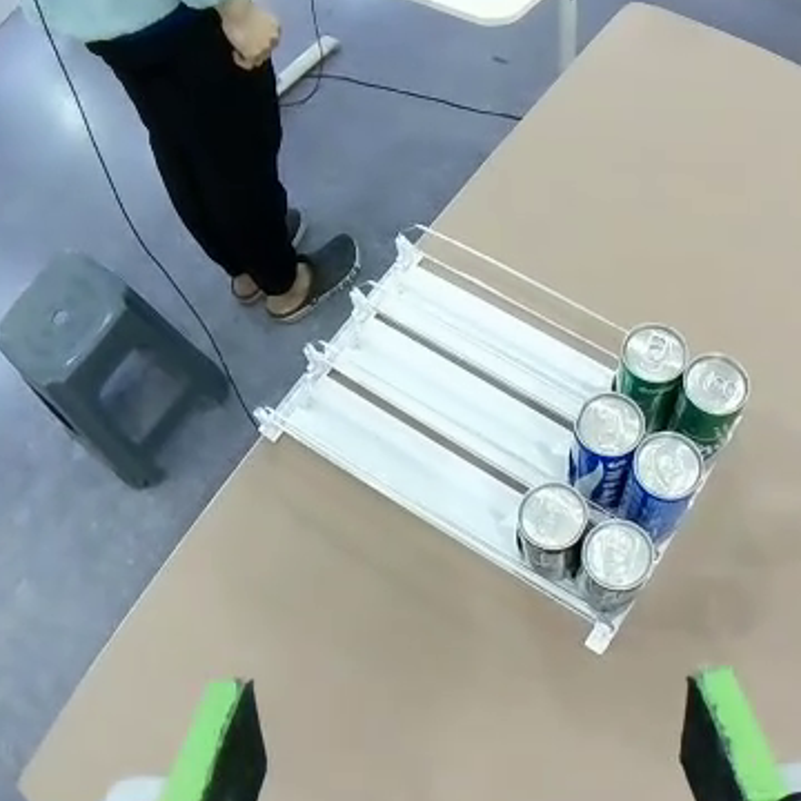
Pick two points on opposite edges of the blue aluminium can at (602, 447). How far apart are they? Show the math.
Real size: about 4.2 cm
Edge pixels: (575, 438), (629, 457)
Size in the image = sqrt((629 - 575)^2 + (457 - 438)^2) = 57 px
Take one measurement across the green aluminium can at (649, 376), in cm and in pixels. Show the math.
Real size: about 4.8 cm
Edge pixels: (619, 369), (680, 383)
Size in the image = sqrt((680 - 619)^2 + (383 - 369)^2) = 63 px
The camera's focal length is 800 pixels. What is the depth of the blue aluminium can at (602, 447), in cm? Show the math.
Distance from the camera = focal length * real size / size in the image = 800 * 4.2 / 57 = 58.9 cm
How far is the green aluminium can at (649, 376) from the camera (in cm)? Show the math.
Distance from the camera = focal length * real size / size in the image = 800 * 4.8 / 63 = 61.0 cm
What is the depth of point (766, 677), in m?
0.64
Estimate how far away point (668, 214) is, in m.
0.81
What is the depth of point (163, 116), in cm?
122.4
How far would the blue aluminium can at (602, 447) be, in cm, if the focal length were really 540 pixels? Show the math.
Distance from the camera = focal length * real size / size in the image = 540 * 4.2 / 57 = 39.8 cm
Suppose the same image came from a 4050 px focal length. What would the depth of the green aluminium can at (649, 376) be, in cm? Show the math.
Distance from the camera = focal length * real size / size in the image = 4050 * 4.8 / 63 = 308.6 cm
